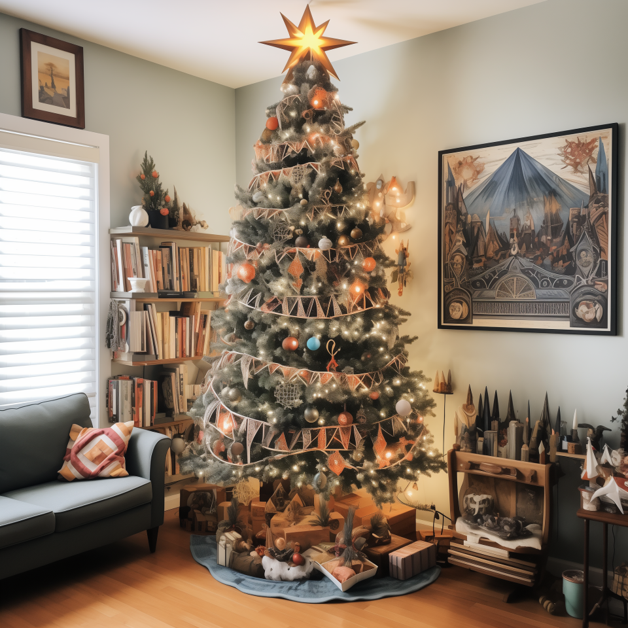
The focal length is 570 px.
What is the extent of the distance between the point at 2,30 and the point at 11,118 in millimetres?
484

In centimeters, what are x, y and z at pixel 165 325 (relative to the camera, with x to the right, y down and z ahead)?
(-97, 7, 369)

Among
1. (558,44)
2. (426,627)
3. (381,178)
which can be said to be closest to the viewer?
(426,627)

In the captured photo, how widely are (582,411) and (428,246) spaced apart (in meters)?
1.27

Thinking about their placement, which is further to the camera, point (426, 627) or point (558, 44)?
point (558, 44)

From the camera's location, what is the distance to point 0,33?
3133 millimetres

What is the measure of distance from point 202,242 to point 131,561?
217cm

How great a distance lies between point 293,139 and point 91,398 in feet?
6.70

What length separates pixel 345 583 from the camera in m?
2.69

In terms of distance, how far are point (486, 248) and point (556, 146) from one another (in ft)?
2.07

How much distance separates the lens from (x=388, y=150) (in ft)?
12.0

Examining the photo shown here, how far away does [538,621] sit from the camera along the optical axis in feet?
8.25

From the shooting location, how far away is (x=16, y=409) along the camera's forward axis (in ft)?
10.1

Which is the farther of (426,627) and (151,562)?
(151,562)

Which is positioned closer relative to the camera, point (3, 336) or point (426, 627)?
point (426, 627)

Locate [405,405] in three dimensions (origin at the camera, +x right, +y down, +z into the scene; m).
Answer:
(0.46, 0.47, 2.89)

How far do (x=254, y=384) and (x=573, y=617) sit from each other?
1.86 meters

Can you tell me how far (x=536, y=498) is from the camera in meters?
2.87

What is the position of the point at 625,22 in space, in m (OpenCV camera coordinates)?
(1.51, -1.41, 2.76)

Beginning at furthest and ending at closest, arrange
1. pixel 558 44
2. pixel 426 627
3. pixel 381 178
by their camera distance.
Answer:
pixel 381 178, pixel 558 44, pixel 426 627

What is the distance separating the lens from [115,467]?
3119mm

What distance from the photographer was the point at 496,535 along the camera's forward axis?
277 centimetres

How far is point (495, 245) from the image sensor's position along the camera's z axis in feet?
10.4
